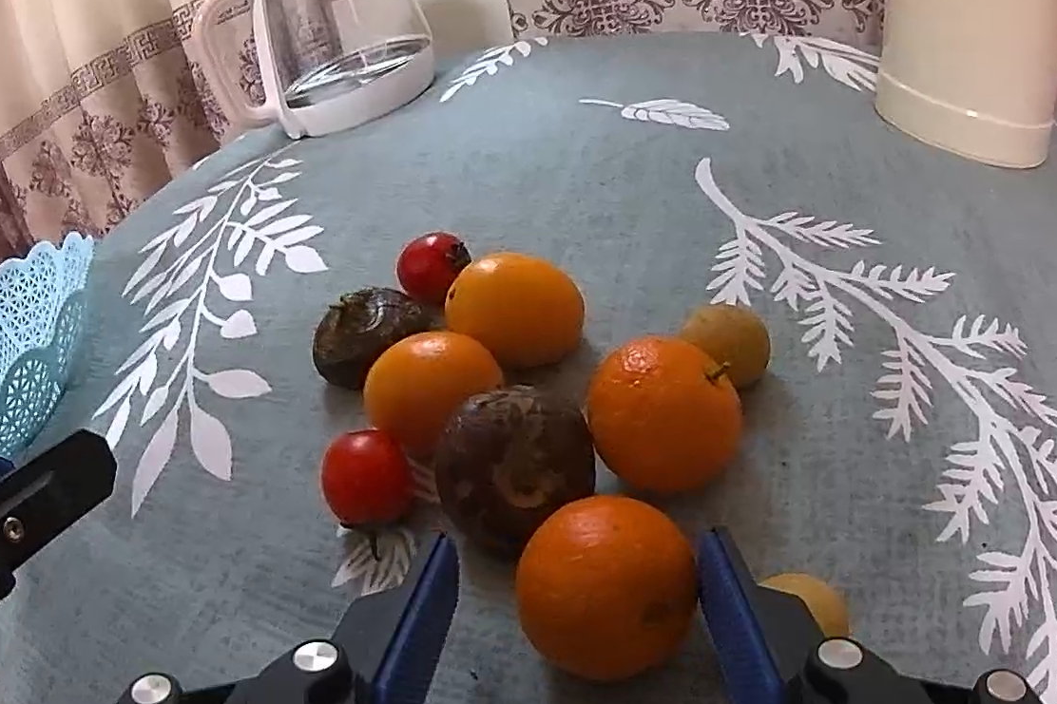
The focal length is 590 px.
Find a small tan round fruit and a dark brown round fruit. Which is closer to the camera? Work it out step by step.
Small tan round fruit: pixel (722, 330), depth ~ 16.2 cm
Dark brown round fruit: pixel (516, 449), depth ~ 14.0 cm
Compare the depths: 14.0 < 16.2
Closer: dark brown round fruit
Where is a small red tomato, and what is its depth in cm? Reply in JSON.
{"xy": [363, 476], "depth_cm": 14.7}
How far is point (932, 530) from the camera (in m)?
0.131
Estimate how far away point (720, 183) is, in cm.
25.6
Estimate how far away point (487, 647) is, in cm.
13.2
